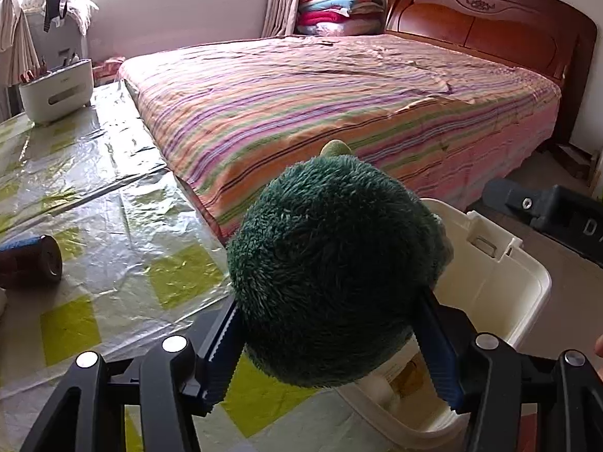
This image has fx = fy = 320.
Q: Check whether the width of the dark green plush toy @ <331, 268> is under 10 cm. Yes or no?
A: yes
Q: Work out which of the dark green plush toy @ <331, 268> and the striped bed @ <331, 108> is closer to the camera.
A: the dark green plush toy
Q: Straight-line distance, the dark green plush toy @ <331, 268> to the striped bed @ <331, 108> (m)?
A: 0.486 m
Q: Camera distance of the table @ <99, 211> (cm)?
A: 28.2 cm
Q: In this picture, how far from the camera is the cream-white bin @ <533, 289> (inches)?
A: 9.6 in
